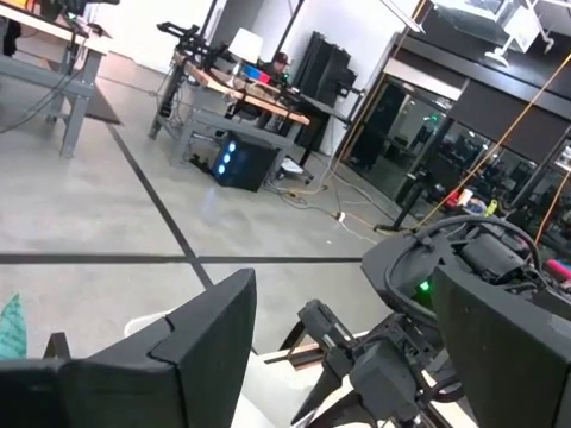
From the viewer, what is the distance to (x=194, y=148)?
13.173 ft

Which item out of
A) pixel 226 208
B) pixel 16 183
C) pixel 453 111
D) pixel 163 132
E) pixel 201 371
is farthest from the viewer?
pixel 453 111

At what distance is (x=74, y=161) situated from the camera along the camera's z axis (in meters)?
2.938

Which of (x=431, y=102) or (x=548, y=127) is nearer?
(x=548, y=127)

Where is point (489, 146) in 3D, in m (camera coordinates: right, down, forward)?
(2.605, -0.858, 4.754)

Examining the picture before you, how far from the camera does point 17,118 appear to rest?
3110mm

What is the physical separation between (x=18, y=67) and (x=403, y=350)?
303.3cm

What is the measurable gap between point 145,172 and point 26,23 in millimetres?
1276

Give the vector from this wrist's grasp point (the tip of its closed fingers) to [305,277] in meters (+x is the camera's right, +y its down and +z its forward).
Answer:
(0.141, 0.475, 2.885)

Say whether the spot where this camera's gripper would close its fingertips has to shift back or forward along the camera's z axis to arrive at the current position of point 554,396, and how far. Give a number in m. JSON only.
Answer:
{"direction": "back", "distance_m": 0.052}

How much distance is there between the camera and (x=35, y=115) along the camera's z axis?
10.749ft

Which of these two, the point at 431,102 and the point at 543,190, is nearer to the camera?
the point at 543,190

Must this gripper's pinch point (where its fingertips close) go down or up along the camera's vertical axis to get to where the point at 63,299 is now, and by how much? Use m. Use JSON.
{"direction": "down", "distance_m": 0.364}

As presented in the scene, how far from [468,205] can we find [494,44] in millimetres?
2175

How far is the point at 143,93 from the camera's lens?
206.66 inches

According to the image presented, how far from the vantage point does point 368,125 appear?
5.759 metres

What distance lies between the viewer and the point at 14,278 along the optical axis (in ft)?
5.791

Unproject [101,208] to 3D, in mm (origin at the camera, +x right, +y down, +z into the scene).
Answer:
(-1183, -34, 2556)

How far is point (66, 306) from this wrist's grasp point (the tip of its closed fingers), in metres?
1.961

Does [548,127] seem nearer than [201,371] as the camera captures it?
No

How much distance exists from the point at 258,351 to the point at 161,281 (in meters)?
0.675

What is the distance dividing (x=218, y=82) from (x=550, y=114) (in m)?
3.924

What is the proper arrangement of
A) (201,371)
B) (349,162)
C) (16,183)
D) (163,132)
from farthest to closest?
(349,162) → (163,132) → (16,183) → (201,371)

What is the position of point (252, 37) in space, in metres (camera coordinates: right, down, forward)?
(-0.281, -1.545, 3.397)

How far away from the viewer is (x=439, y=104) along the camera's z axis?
5.152m

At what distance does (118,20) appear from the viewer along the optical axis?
5.033m

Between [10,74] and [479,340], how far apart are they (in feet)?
10.409
